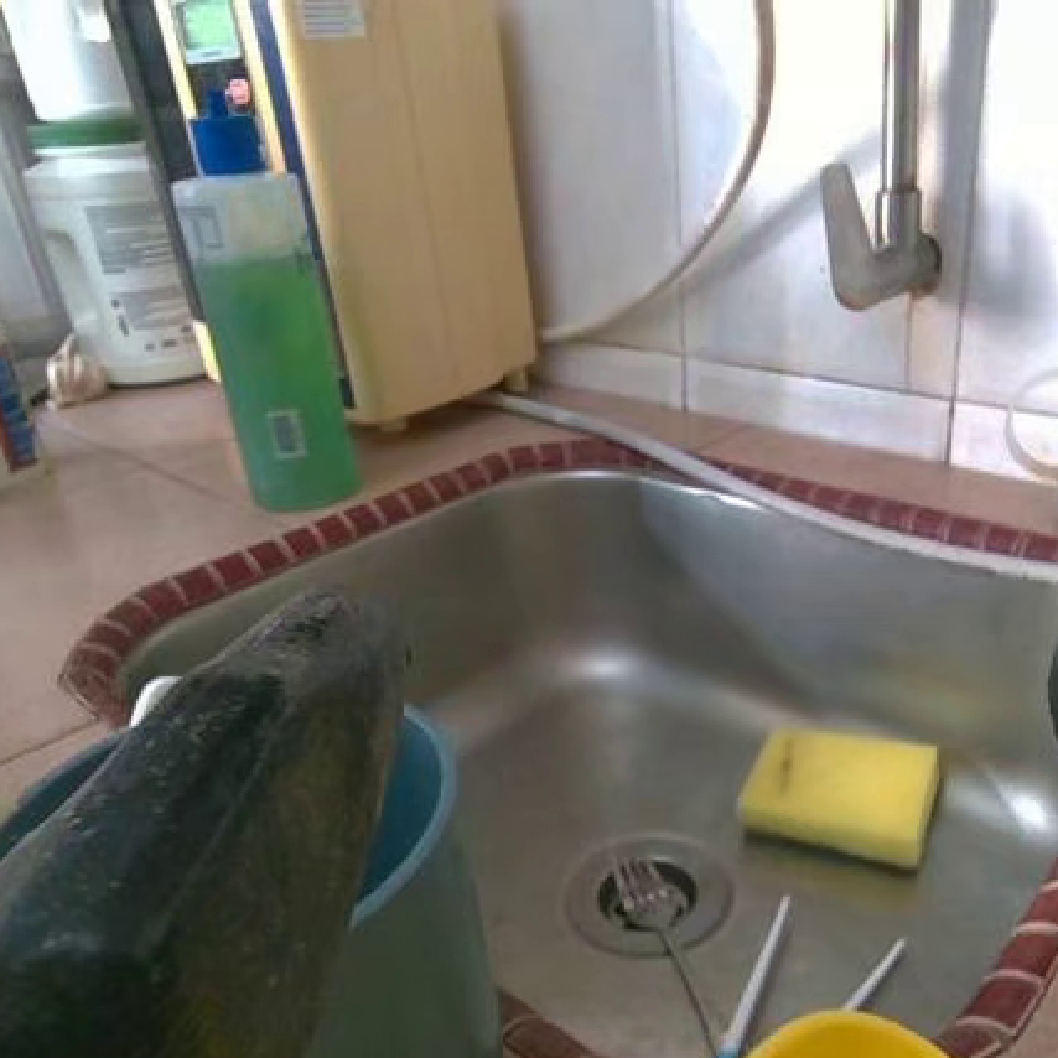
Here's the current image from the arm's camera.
Measure the sponge for me, longest side. No need to be exact. -> 9 cm
Tell me how far into the scene the sponge sits, measured from the camera. No need to be exact. -> 52 cm
Checking: how far is the drain from my camera right now? No need to be exact. -> 50 cm
From the drain at column 593, row 905, how far is the sponge at column 856, row 794? No need to be exact. -> 15 cm
